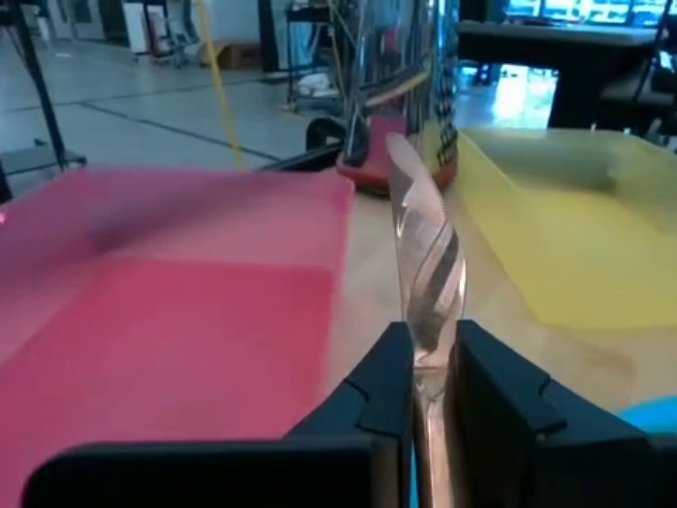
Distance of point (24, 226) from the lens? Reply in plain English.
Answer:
Looks like 27.8 centimetres.
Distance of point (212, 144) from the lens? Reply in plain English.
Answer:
Looks like 353.9 centimetres.
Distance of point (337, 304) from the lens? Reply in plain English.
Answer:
Looks like 29.7 centimetres.
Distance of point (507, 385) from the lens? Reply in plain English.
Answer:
Looks like 6.9 centimetres.
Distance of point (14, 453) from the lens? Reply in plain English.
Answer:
Looks like 20.1 centimetres.
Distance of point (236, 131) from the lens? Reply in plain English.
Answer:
Looks like 385.8 centimetres.
